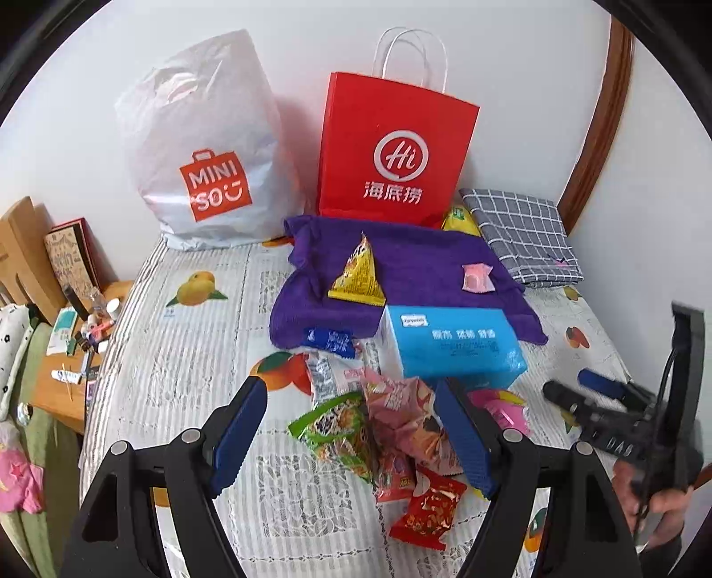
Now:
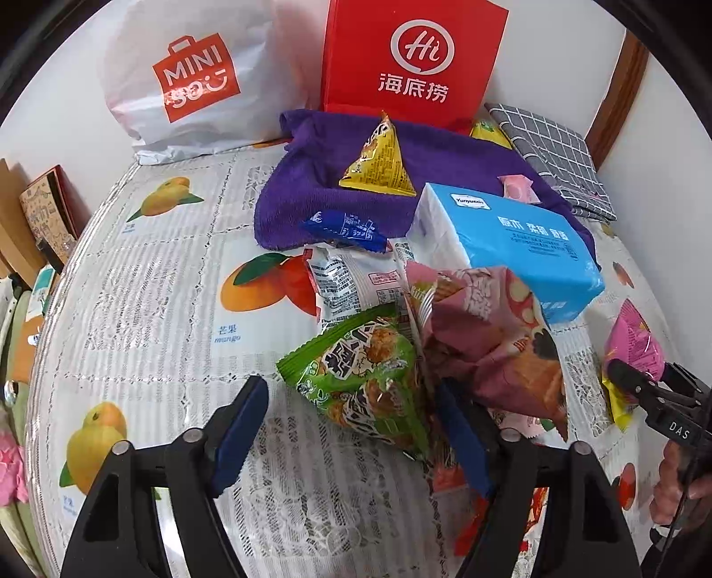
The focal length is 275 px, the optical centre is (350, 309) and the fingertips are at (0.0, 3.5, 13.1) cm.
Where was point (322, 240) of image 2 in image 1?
[315, 347]
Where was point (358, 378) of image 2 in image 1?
[333, 435]
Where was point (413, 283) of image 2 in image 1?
[368, 381]
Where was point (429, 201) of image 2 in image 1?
[386, 321]
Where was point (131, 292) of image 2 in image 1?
[181, 368]
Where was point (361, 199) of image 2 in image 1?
[342, 316]
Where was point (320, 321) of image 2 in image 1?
[313, 401]
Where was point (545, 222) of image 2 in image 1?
[477, 324]
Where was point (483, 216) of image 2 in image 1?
[421, 332]
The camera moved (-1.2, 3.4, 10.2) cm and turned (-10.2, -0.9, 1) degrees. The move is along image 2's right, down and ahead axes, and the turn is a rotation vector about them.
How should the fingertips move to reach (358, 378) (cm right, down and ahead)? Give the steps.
Same point in image 1: (333, 435)
Lens distortion: too large to triangulate
Depth: about 11.7 cm
Right of the camera: about 0.3 cm
Down from the camera: about 3.1 cm
Offset = (right, down, depth) - fingertips = (0.3, 3.1, 11.7) - (0.0, 3.5, 13.1) = (0.3, -0.4, -1.4) cm
Between the fingers? yes
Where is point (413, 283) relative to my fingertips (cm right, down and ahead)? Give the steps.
Same point in image 1: (368, 381)
Lens distortion: too large to triangulate
Depth: about 13.7 cm
Right of the camera = (x - centre x) * depth / focal length = (413 - 350) * 13.7 / 275 = 3.1 cm
Down from the camera = (y - centre y) * depth / focal length = (283 - 309) * 13.7 / 275 = -1.3 cm
Offset = (right, down, depth) - fingertips = (3.1, -1.3, 13.7) - (0.0, 3.5, 13.1) = (3.1, -4.8, 0.6) cm
Between the fingers? no
